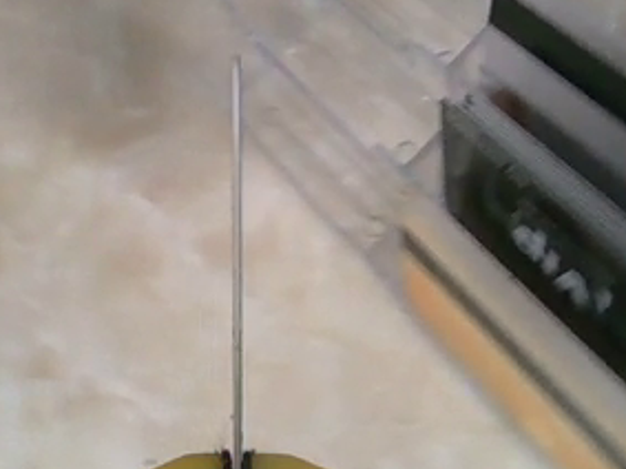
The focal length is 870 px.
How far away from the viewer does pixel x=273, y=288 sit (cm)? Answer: about 30.1cm
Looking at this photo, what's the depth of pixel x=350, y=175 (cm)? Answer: about 30.1cm
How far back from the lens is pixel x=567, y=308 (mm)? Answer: about 212mm
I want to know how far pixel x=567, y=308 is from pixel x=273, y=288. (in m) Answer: about 0.115m
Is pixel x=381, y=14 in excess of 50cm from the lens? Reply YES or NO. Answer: NO
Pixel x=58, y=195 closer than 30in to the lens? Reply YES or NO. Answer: YES
